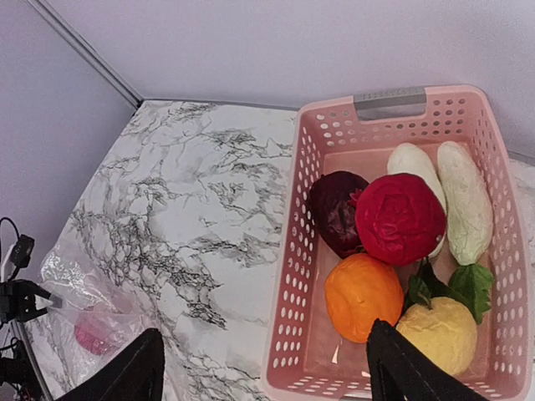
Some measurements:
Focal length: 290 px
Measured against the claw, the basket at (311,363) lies right.
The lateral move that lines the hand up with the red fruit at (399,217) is 0.10 m to the right.
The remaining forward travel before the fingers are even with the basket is 0.10 m.
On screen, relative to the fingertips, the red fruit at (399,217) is higher.
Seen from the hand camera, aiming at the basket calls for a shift down.
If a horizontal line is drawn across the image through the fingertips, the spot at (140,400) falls below it.
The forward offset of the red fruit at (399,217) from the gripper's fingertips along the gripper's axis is 0.10 m.
